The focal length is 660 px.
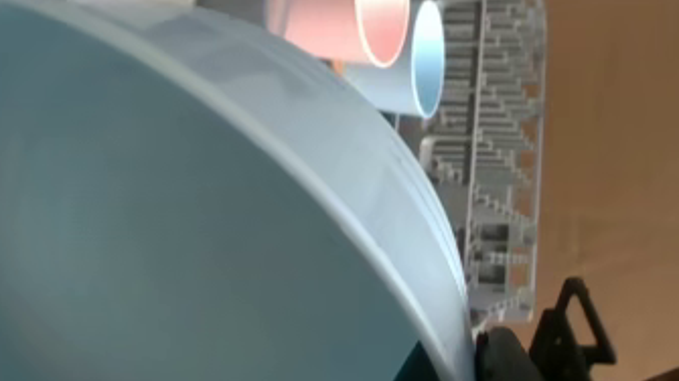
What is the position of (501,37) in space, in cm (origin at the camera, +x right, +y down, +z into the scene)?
(20.0, -18.8, 78.0)

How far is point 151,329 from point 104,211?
28 mm

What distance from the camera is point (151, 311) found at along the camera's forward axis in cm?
14.9

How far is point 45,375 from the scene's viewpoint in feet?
0.508

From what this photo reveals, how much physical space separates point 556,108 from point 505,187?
32.5cm

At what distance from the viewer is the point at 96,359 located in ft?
0.512

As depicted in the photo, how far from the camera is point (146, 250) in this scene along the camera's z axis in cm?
14.2

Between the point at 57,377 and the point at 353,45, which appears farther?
the point at 353,45

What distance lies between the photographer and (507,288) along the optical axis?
90.3 centimetres

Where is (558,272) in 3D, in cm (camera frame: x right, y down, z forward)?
(36.7, 13.9, 107.6)

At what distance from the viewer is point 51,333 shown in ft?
0.505

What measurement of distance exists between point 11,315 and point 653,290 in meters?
1.049

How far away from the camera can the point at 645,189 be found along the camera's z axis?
3.399 ft

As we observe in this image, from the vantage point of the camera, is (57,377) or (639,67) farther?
(639,67)

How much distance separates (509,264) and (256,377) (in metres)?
0.798

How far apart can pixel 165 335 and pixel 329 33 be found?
0.668 feet

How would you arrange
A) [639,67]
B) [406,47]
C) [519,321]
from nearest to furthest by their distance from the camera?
[406,47] < [519,321] < [639,67]

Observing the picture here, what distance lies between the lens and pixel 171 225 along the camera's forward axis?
137 millimetres

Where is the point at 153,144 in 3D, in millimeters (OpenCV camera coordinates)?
(-33, -9, 126)

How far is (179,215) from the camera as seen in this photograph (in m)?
0.135

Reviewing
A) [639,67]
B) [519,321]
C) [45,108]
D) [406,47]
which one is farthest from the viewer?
[639,67]

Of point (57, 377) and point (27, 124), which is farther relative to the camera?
point (57, 377)
